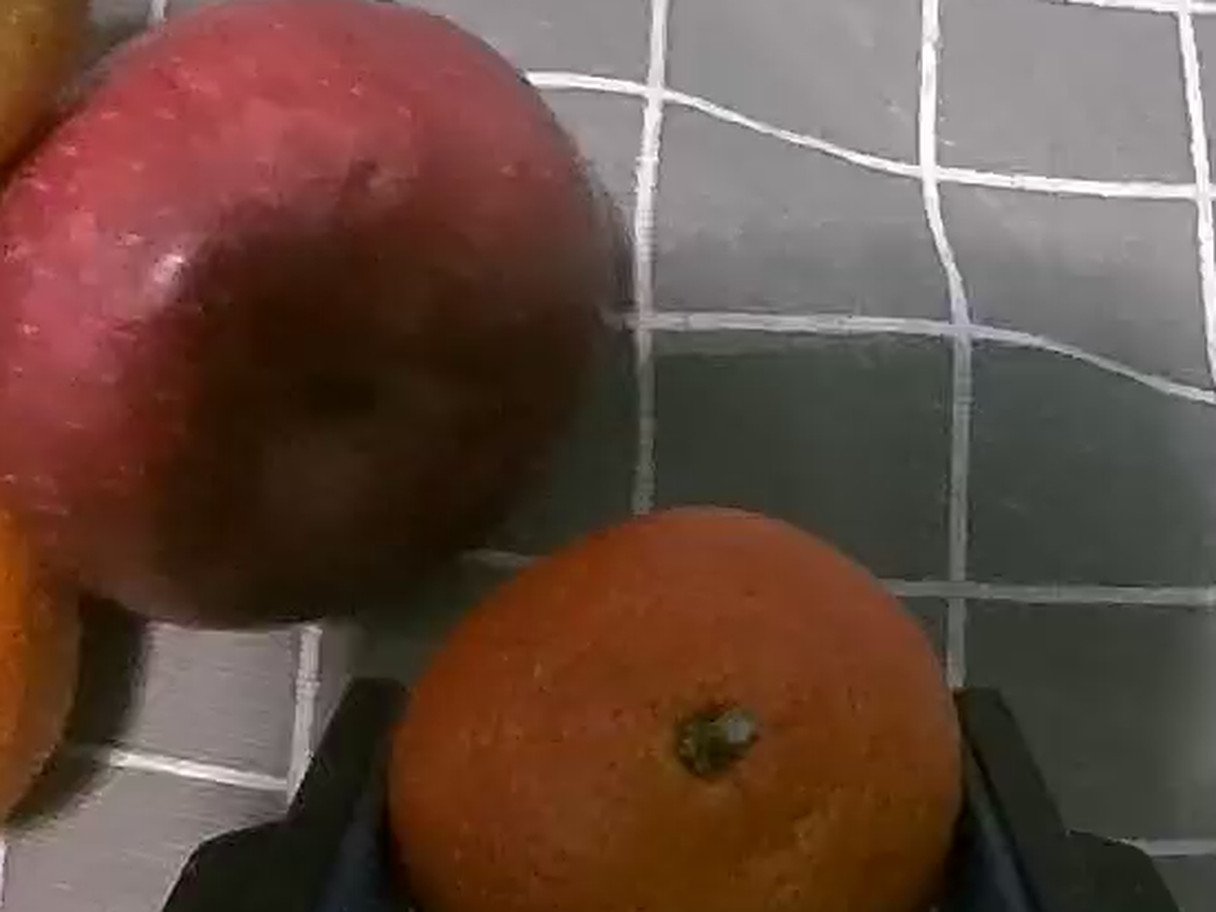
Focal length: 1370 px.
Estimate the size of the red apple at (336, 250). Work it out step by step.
Actual size ≈ 6.9 cm
Edges: (76, 575), (498, 50)
Size in the image = √((498 − 76)² + (575 − 50)²) = 674 px
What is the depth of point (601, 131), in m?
0.180
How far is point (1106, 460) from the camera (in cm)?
16.4
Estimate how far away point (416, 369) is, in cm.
13.1
